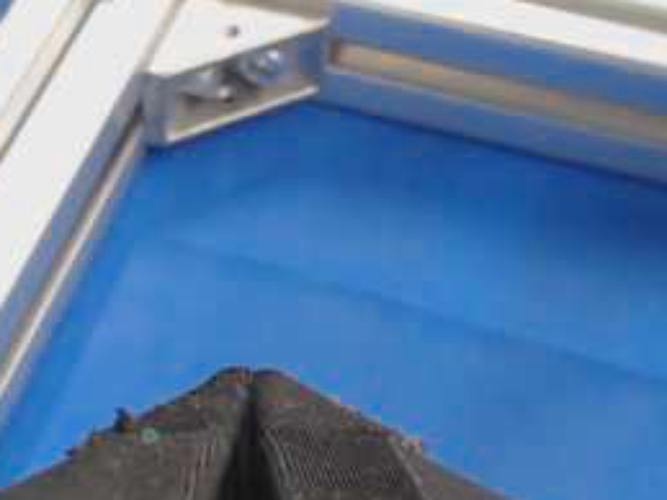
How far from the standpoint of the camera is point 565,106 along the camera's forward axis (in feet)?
1.10

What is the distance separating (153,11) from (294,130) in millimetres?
40

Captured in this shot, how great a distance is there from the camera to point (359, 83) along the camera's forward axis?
34.0cm

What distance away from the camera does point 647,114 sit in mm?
334

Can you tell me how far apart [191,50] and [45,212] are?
5.8 centimetres

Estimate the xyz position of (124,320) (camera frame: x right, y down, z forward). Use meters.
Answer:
(-0.038, 0.013, 0.297)

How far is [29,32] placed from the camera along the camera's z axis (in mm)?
310

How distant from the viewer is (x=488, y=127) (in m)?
0.34

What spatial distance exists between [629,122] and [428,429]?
8.5 cm

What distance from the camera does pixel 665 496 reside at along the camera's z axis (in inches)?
11.10

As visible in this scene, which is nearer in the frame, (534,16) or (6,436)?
(6,436)

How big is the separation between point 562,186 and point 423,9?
4.5 centimetres

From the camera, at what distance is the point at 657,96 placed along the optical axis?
32.8 cm

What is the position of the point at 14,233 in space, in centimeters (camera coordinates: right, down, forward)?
(-5.3, -0.3, 27.2)

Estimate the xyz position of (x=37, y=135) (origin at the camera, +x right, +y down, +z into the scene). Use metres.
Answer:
(-0.053, -0.020, 0.291)

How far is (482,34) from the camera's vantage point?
32.7 centimetres

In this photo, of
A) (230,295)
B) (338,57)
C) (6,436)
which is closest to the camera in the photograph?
(6,436)

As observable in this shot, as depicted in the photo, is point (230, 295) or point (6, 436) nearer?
point (6, 436)

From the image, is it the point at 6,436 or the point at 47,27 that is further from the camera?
the point at 47,27

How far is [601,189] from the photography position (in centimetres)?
33.6

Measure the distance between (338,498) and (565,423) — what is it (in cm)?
19.4

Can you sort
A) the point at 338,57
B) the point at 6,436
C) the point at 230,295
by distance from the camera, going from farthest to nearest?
the point at 338,57 → the point at 230,295 → the point at 6,436
